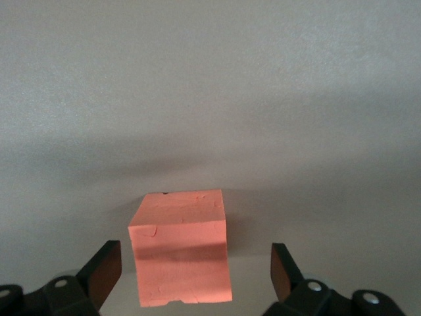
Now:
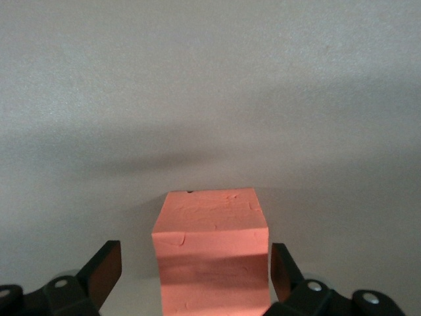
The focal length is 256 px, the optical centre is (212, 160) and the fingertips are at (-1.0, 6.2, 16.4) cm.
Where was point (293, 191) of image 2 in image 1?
[254, 192]
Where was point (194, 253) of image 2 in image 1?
[164, 242]
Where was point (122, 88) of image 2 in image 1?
[105, 103]
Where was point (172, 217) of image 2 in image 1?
[147, 214]
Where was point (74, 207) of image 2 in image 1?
[62, 209]
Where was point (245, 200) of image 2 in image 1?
[211, 199]
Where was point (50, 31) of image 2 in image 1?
[41, 54]
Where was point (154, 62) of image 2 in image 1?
[132, 81]
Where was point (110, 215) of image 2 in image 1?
[95, 216]
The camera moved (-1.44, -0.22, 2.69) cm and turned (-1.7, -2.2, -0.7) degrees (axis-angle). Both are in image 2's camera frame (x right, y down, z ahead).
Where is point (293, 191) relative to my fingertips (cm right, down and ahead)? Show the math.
Same point in image 1: (254, 192)
Lens distortion: small
With the camera's turn undone = (254, 192) rotated by (1.7, 2.2, 0.7) degrees = (264, 185)
Shift in x = 264 - 293 = -29 px
Pixels from centre = 264 - 212 = 52 px
Depth = (focal length * move right - pixels from centre * move ahead) / shift = (256 * (-1.44) - 52 * 2.69) / (-29) = (-368.64 - 139.88) / (-29) = -508.52 / (-29) = 17.5 cm
Right of the camera = (x - centre x) * depth / focal length = (293 - 212) * 17.5 / 256 = 5.5 cm
Down from the camera = (y - centre y) * depth / focal length = (191 - 160) * 17.5 / 256 = 2.1 cm
From the fingertips = (right, down, depth) - fingertips = (5.5, 2.1, 17.5) - (-1.0, 6.2, 16.4) = (6.5, -4.1, 1.1) cm
Between the fingers? no
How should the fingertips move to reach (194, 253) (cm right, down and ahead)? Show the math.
Same point in image 1: (164, 242)
Lens distortion: small
With the camera's turn undone = (164, 242) rotated by (1.7, 2.2, 0.7) degrees = (174, 233)
Shift in x = 174 - 194 = -20 px
Pixels from centre = 174 - 212 = -38 px
Depth = (focal length * move right - pixels from centre * move ahead) / shift = (256 * (-1.44) - (-38) * 2.69) / (-20) = (-368.64 - (-102.22)) / (-20) = -266.42 / (-20) = 13.3 cm
Right of the camera = (x - centre x) * depth / focal length = (194 - 212) * 13.3 / 256 = -0.9 cm
Down from the camera = (y - centre y) * depth / focal length = (253 - 160) * 13.3 / 256 = 4.8 cm
From the fingertips = (right, down, depth) - fingertips = (-0.9, 4.8, 13.3) - (-1.0, 6.2, 16.4) = (0.1, -1.4, -3.1) cm
Between the fingers? maybe
